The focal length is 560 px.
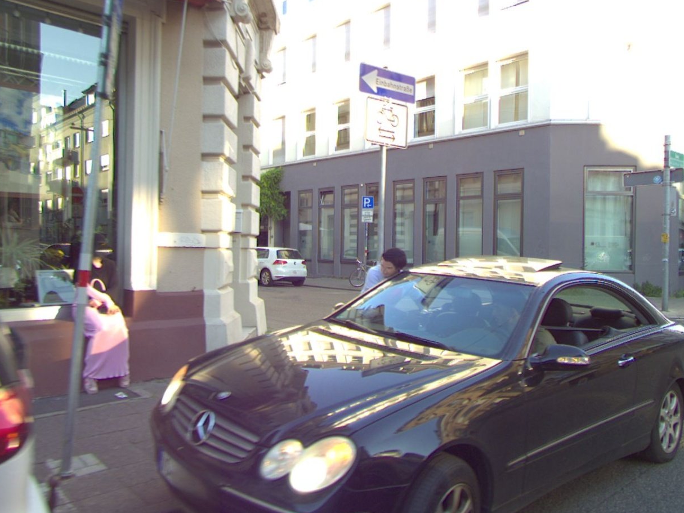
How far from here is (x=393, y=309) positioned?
450 cm

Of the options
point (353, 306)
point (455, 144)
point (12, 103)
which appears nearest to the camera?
point (353, 306)

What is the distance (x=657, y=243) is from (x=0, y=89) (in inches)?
701

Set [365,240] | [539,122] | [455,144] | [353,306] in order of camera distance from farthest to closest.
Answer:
[365,240], [455,144], [539,122], [353,306]

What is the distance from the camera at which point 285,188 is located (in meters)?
26.7

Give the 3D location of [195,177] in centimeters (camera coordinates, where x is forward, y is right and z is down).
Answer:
(603, -162, -84)

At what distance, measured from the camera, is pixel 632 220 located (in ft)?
58.9

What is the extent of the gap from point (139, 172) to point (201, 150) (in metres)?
0.77

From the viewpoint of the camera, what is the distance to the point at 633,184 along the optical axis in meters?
17.9

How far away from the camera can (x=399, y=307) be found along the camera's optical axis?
4.47 meters

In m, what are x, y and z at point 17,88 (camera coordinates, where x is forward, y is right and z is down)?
(5.30, -3.23, -1.61)

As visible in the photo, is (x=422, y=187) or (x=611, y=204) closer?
(x=611, y=204)

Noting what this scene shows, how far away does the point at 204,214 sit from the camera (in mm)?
6115

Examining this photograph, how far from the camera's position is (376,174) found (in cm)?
2259

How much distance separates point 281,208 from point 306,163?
267 centimetres

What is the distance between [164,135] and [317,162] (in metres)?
19.6

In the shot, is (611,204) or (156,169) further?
(611,204)

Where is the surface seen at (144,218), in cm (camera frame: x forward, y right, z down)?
(569, -206, -38)

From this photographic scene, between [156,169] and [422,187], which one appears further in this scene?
[422,187]

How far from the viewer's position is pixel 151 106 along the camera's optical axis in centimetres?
565

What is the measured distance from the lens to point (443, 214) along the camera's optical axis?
2110 cm

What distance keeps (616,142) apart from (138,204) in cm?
1602

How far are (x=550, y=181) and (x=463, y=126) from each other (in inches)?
152
